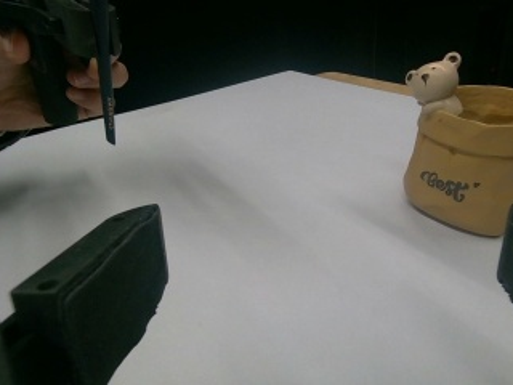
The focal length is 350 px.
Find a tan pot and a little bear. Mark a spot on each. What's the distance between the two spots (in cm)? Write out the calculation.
Tan pot: at (481, 158), depth: about 19.9 cm
Little bear: at (436, 81), depth: about 20.4 cm
Offset across the image: about 5.2 cm
Depth offset = 20.4 - 19.9 = 0.5 cm
Distance = sqrt(offset across the image^2 + depth offset^2) = sqrt(5.2^2 + 0.5^2) = 5.2 cm
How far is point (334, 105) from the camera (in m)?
0.493
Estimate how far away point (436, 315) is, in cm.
17.9
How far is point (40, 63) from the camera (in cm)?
23.7
